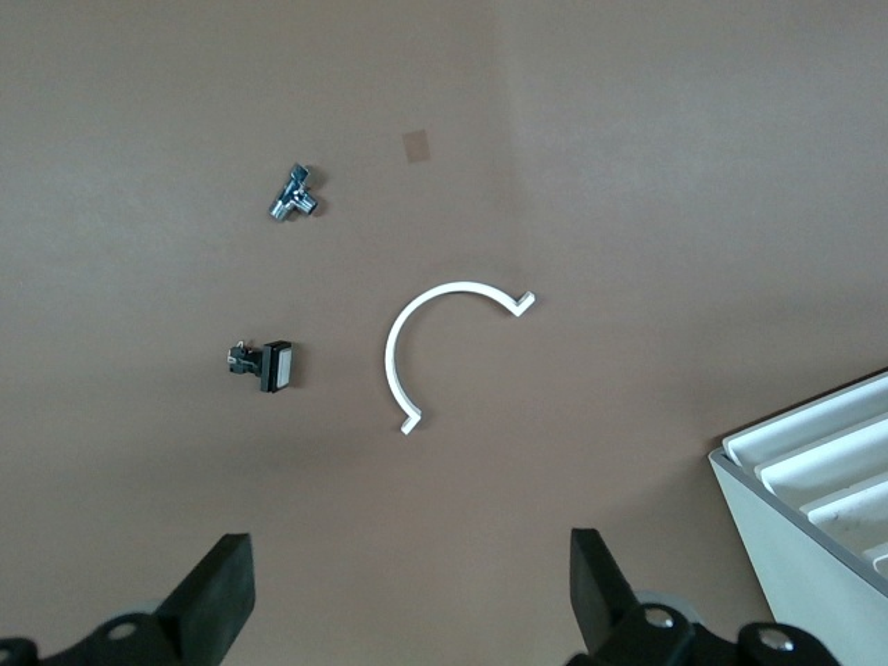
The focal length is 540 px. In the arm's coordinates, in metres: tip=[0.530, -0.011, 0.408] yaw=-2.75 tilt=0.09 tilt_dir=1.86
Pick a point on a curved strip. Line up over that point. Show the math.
Curved strip: at (454, 287)
Where the gripper would land: (442, 327)
Offset right in the image ≈ 0.012 m
Offset up in the image ≈ 0.043 m
Image right, in the arm's axes = (cos(yaw), sin(yaw)) = (cos(-2.75), sin(-2.75)) = (-0.924, -0.382)
Image up, in the arm's axes = (-sin(yaw), cos(yaw)) = (0.382, -0.924)
Move = offset right × image right + offset up × image up = 0.012 × (-0.924, -0.382) + 0.043 × (0.382, -0.924) = (0.005, -0.044) m
New position = tip + move = (0.530, -0.011) + (0.005, -0.044) = (0.535, -0.055) m
Distance to move = √(0.005² + (-0.044)²) = 0.044 m
Lined up before moving (within 0.02 m)? 0.044 ≥ 0.02, so no
